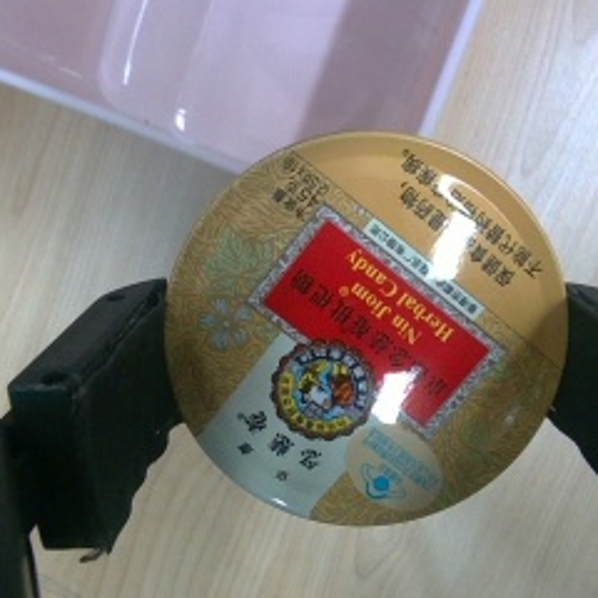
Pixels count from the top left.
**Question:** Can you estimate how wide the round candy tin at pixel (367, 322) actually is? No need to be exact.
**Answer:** 7 cm.

